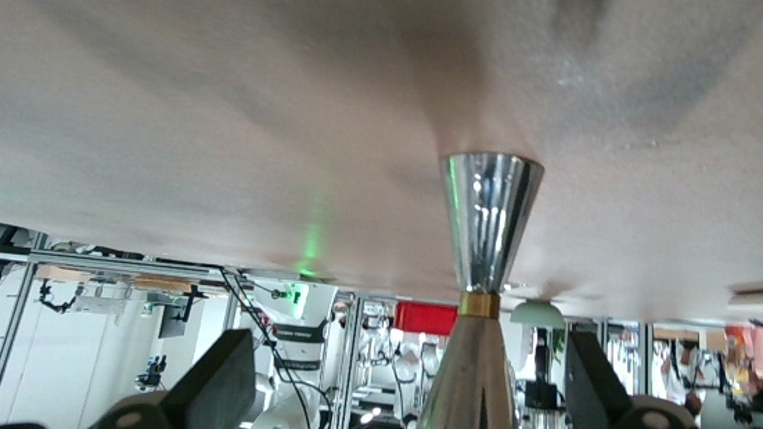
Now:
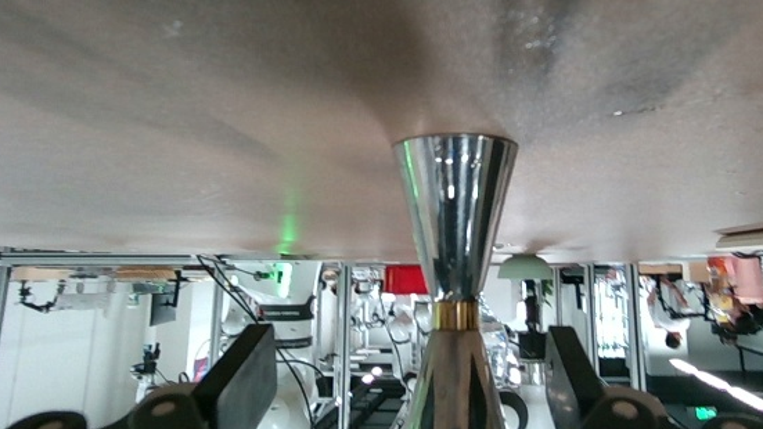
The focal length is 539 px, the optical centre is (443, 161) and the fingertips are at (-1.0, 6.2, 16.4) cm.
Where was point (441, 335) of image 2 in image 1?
[466, 319]
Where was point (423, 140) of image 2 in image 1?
[465, 156]
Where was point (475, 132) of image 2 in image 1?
[510, 152]
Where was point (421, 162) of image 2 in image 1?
[462, 174]
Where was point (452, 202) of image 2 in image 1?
[485, 208]
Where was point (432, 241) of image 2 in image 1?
[466, 241]
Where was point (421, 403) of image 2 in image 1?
[438, 393]
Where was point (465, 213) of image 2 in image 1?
[496, 219]
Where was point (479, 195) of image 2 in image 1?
[508, 208]
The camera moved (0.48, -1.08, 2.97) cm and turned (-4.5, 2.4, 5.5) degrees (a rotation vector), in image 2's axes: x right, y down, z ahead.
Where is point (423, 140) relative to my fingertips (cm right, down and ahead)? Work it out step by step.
Match in image 1: (465, 156)
Lens distortion: small
Corrected for the turn = (465, 156) rotated by (4.5, -2.4, -5.5) degrees = (440, 113)
Disparity in y = 113 - 140 = -27 px
Pixels from centre = 113 - 161 = -48 px
Depth = (focal length · move down - pixels from centre · move ahead) / disparity = (539 · (-1.08) - (-48) · 2.97) / (-27) = (-582.12 - (-142.56)) / (-27) = -439.56 / (-27) = 16.3 cm
Right of the camera = (x - centre x) · depth / focal length = (423 - 443) · 16.3 / 539 = -0.6 cm
Down from the camera = (y - centre y) · depth / focal length = (140 - 161) · 16.3 / 539 = -0.6 cm
From the fingertips = (right, down, depth) - fingertips = (-0.6, -0.6, 16.3) - (-1.0, 6.2, 16.4) = (0.4, -6.8, -0.1) cm
Between the fingers? no
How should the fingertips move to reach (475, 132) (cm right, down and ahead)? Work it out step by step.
Match in image 1: (510, 152)
Lens distortion: small
Corrected for the turn = (510, 152) rotated by (4.5, -2.4, -5.5) degrees = (484, 104)
Disparity in y = 104 - 132 = -28 px
Pixels from centre = 104 - 161 = -57 px
Depth = (focal length · move down - pixels from centre · move ahead) / disparity = (539 · (-1.08) - (-57) · 2.97) / (-28) = (-582.12 - (-169.29)) / (-28) = -412.83 / (-28) = 14.7 cm
Right of the camera = (x - centre x) · depth / focal length = (475 - 443) · 14.7 / 539 = 0.9 cm
Down from the camera = (y - centre y) · depth / focal length = (132 - 161) · 14.7 / 539 = -0.8 cm
From the fingertips = (right, down, depth) - fingertips = (0.9, -0.8, 14.7) - (-1.0, 6.2, 16.4) = (1.9, -7.0, -1.7) cm
Between the fingers? no
